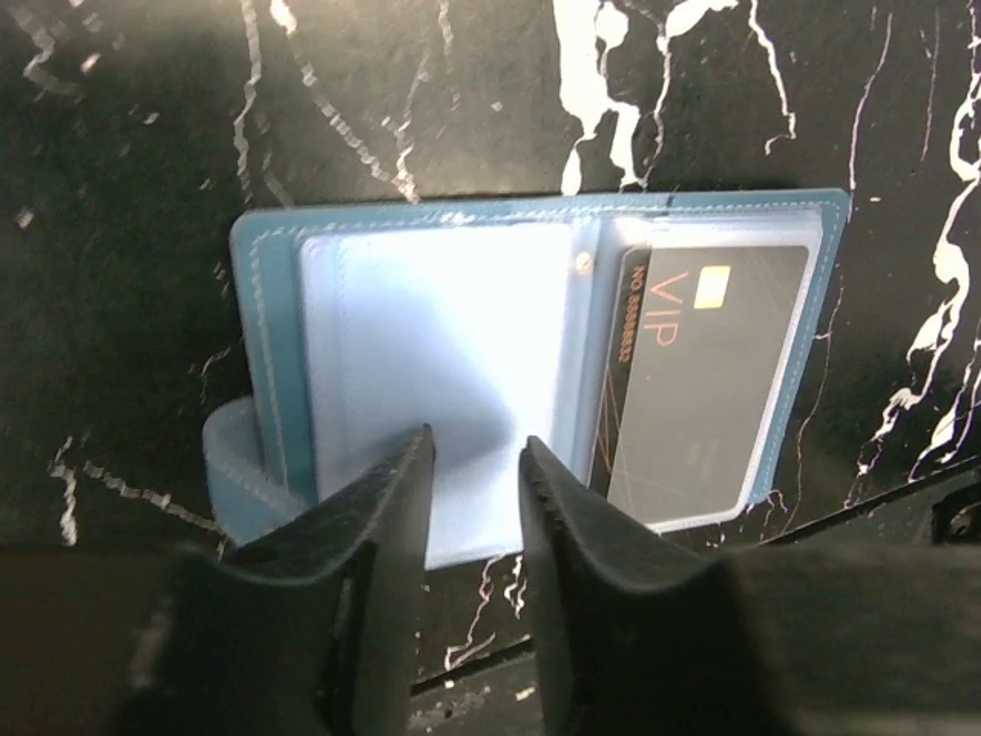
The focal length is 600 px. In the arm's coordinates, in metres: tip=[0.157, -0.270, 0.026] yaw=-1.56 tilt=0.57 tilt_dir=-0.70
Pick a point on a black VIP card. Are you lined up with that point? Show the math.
Black VIP card: pixel (702, 321)
Spot straight below the gripper: (460, 432)
Error right in the image ≈ 0.064 m
Error up in the image ≈ 0.025 m
Image right, in the arm's axes = (cos(yaw), sin(yaw)) = (cos(-1.56), sin(-1.56)) = (0.011, -1.000)
Image up, in the arm's axes = (-sin(yaw), cos(yaw)) = (1.000, 0.011)
Move = error right × image right + error up × image up = 0.064 × (0.011, -1.000) + 0.025 × (1.000, 0.011) = (0.026, -0.064) m
Target = tip + move = (0.157, -0.270) + (0.026, -0.064) = (0.183, -0.334) m
Length of the move = √(0.026² + (-0.064)²) = 0.069 m
Lined up (within 0.02 m)? 0.069 ≥ 0.02, so no
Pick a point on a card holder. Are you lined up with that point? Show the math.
Card holder: pixel (482, 321)
Spot straight below the gripper: (460, 432)
Error right in the image ≈ 0.006 m
Error up in the image ≈ 0.030 m
Image right, in the arm's axes = (cos(yaw), sin(yaw)) = (cos(-1.56), sin(-1.56)) = (0.011, -1.000)
Image up, in the arm's axes = (-sin(yaw), cos(yaw)) = (1.000, 0.011)
Move = error right × image right + error up × image up = 0.006 × (0.011, -1.000) + 0.030 × (1.000, 0.011) = (0.030, -0.006) m
Target = tip + move = (0.157, -0.270) + (0.030, -0.006) = (0.187, -0.276) m
Length of the move = √(0.030² + (-0.006)²) = 0.031 m
Lined up (within 0.02 m)? 0.031 ≥ 0.02, so no
